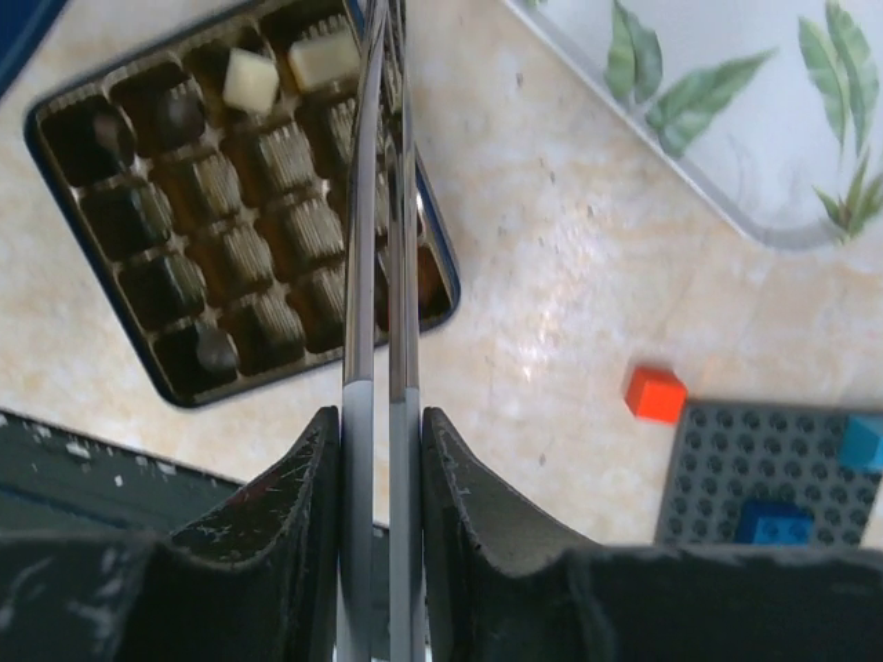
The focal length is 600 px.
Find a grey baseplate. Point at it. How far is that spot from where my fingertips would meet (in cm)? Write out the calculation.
Where the fingertips would meet: pixel (386, 417), depth ≈ 14.9 cm
Grey baseplate: pixel (756, 448), depth ≈ 37.2 cm
Ahead = object depth - fingertip depth = 37.2 - 14.9 = 22.3 cm
Right of the fingertips ≈ 22.7 cm
Down from the fingertips ≈ 5.1 cm
Distance = √(ahead² + right² + down²) = √(22.3² + 22.7² + 5.1²) = 32.2 cm
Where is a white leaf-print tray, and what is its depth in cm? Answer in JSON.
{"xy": [789, 97], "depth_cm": 31.3}
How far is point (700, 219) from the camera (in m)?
0.343
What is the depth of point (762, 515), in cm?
36.9
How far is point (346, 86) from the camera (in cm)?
30.2
